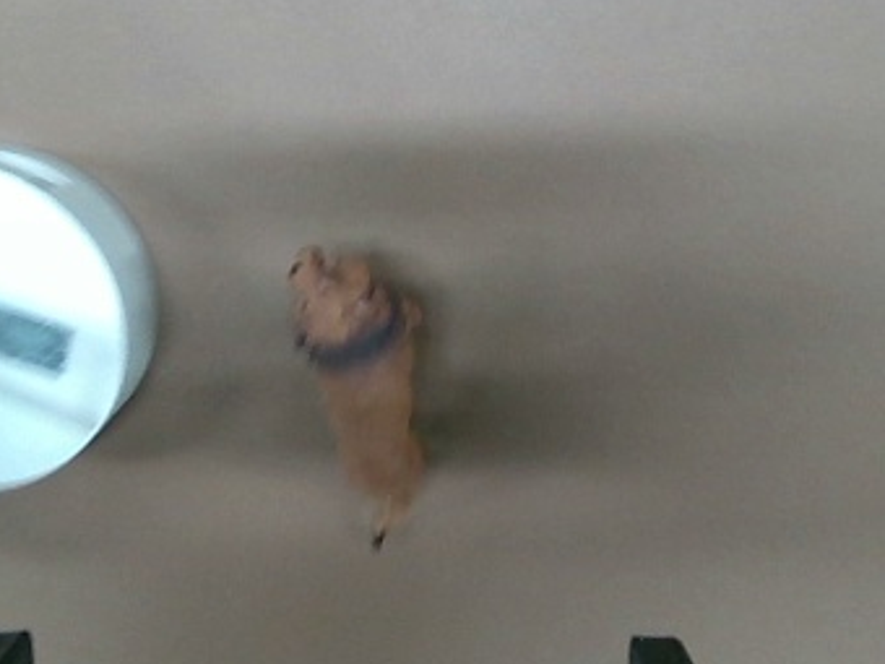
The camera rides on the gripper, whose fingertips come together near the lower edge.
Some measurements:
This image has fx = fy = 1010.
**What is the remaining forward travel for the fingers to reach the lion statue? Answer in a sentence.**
I'd say 14.6 cm.

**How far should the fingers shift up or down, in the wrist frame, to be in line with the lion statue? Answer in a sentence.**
You need 1.7 cm up.

